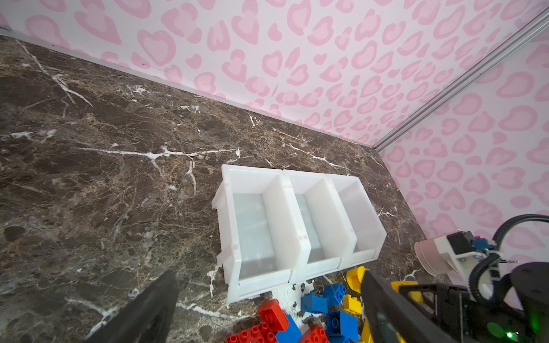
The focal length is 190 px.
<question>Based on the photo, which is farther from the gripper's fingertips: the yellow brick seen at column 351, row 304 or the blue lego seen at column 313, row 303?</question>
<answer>the yellow brick</answer>
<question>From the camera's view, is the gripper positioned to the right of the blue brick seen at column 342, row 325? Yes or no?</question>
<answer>no</answer>
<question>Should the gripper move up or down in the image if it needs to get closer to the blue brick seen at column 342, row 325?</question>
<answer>down</answer>
